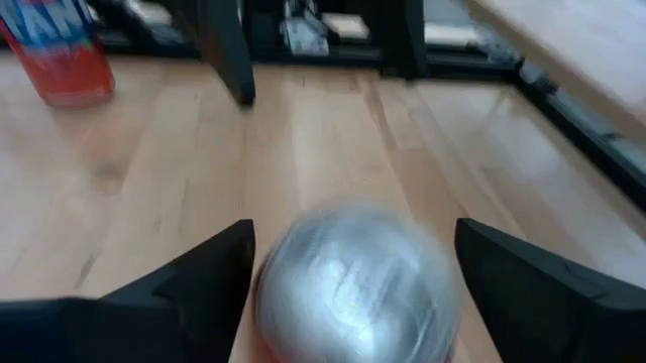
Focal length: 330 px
(1) Quick one: depth of point x=231, y=196 in cm? A rough figure will do. Answer in JSON.
Solution: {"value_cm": 27}
(2) Work out whether point x=629, y=85 or point x=541, y=102 is the more distant one. Answer in JSON.
Solution: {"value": "point x=541, y=102"}
(3) How much farther from the camera is point x=407, y=144 than point x=242, y=349 in cm? A rough figure will do. Answer in JSON.
Solution: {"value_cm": 15}
(4) Distance of point x=407, y=144 relative to point x=354, y=176 in cm? A rough figure will do. Answer in JSON.
Solution: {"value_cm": 8}
